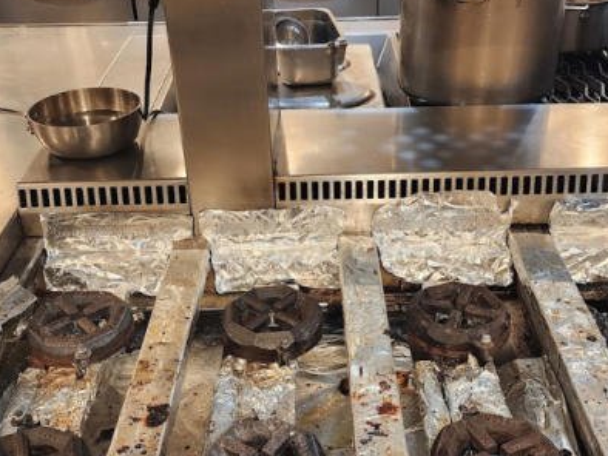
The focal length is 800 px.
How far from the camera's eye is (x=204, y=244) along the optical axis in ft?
4.40

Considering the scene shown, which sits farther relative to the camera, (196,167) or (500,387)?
(196,167)

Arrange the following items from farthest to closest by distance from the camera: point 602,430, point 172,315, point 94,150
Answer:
point 94,150 → point 172,315 → point 602,430

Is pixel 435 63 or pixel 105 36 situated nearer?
pixel 435 63

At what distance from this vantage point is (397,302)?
1.30 metres

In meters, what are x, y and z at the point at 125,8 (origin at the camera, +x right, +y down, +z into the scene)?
(-0.82, -1.01, 3.85)

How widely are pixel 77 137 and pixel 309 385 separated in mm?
627

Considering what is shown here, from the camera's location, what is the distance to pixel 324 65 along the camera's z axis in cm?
175

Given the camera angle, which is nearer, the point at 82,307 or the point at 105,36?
the point at 82,307

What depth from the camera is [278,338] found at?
1.12 m

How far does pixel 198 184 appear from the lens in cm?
136

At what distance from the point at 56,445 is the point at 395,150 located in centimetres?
79

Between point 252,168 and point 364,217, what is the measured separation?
21 cm

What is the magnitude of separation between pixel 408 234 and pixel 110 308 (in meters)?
0.49

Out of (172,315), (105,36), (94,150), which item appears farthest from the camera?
(105,36)

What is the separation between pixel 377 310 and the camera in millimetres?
1171

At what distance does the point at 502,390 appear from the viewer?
110 centimetres

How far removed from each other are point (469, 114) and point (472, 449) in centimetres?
80

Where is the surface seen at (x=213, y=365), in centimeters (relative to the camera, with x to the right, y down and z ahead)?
(-14, 21, 119)

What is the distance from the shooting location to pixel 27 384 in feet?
3.68

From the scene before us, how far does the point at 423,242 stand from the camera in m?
1.30

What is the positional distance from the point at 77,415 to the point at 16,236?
0.45 meters

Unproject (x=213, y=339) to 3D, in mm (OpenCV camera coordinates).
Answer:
(-142, 177, 1253)
